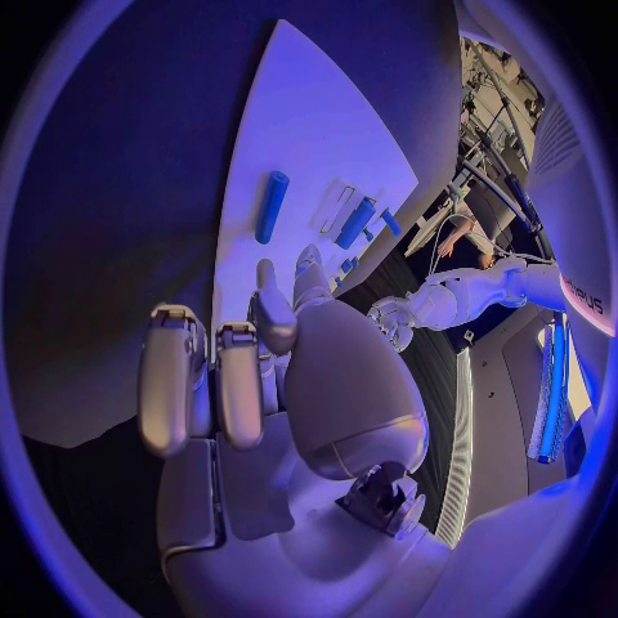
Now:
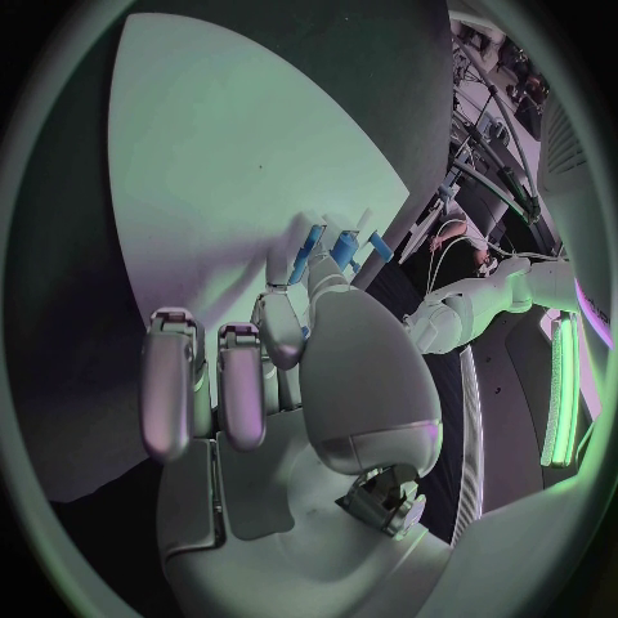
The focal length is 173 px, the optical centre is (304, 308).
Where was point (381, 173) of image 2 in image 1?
[396, 159]
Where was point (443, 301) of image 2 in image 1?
[442, 283]
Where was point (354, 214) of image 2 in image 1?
[369, 190]
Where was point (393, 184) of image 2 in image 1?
[405, 172]
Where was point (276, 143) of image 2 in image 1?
[334, 125]
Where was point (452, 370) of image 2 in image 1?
[449, 368]
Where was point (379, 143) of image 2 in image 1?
[396, 137]
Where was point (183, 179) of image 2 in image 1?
[283, 131]
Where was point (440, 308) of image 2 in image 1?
[439, 288]
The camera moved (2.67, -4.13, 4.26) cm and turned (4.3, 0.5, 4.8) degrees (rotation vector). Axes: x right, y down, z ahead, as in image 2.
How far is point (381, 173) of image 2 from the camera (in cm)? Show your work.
Match in image 1: (396, 159)
Lens distortion: too large to triangulate
Depth by eye: about 15.4 cm
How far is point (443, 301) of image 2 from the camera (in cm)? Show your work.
Match in image 1: (442, 283)
Lens distortion: too large to triangulate
Depth by eye: about 31.4 cm
